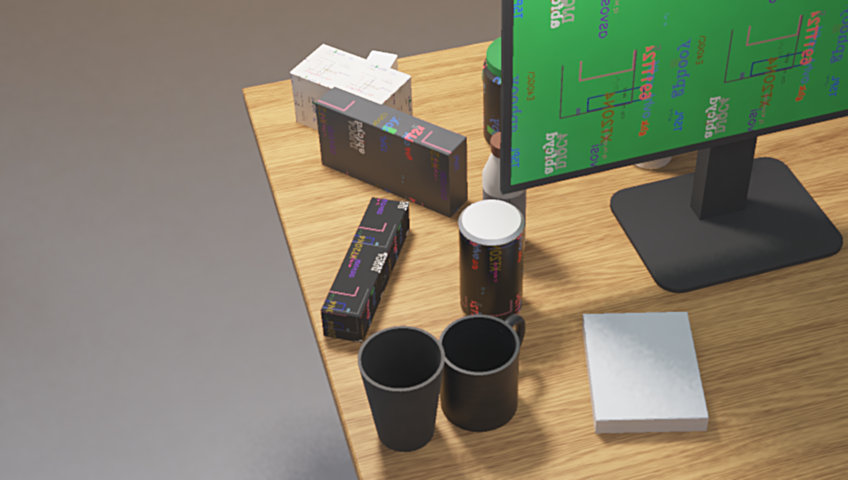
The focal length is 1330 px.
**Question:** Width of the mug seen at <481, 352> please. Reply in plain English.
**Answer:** Width-wise, the mug seen at <481, 352> comes in at 0.07 m.

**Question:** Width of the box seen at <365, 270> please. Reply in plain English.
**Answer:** Width-wise, the box seen at <365, 270> comes in at 0.05 m.

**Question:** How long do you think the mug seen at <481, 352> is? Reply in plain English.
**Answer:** The length of the mug seen at <481, 352> is about 0.11 m.

